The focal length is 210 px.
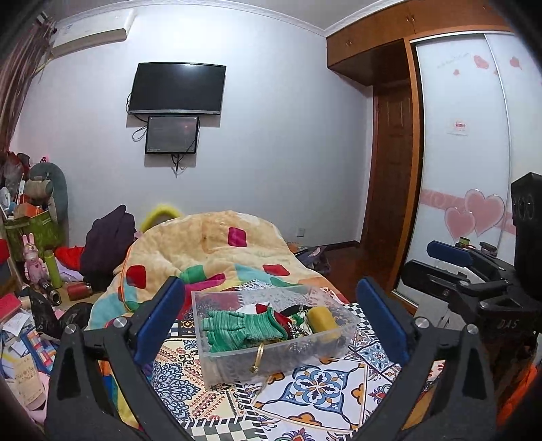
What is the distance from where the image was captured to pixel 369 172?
2220mm

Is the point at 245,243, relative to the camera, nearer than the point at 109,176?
Yes

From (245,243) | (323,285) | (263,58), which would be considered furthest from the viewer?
(263,58)

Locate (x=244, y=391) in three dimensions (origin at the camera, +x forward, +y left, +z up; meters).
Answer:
(0.217, 0.037, -0.237)

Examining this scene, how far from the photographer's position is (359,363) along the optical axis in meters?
0.27

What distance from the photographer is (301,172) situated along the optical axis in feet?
6.30

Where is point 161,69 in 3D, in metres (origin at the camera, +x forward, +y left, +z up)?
(1.111, 0.834, 1.141)

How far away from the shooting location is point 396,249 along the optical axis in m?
1.89

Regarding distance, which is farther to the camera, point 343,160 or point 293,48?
point 343,160

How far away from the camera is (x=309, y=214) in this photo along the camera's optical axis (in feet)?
6.87

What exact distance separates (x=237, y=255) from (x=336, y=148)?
5.631 feet

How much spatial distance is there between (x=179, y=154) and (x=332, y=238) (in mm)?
1814

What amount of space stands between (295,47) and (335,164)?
131.4 cm

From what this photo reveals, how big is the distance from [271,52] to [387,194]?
1855mm

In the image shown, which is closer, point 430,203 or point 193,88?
point 430,203

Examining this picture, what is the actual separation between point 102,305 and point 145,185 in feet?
3.79

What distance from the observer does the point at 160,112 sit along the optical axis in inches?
48.28

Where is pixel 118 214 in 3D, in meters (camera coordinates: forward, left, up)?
(0.845, 0.769, 0.031)

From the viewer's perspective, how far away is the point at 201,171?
1.55 metres

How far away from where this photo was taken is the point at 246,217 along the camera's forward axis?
3.323 feet

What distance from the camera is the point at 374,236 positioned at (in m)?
2.20

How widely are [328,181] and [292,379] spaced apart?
2.02 metres

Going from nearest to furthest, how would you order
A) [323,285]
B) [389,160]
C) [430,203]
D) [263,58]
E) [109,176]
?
[323,285] → [430,203] → [109,176] → [263,58] → [389,160]
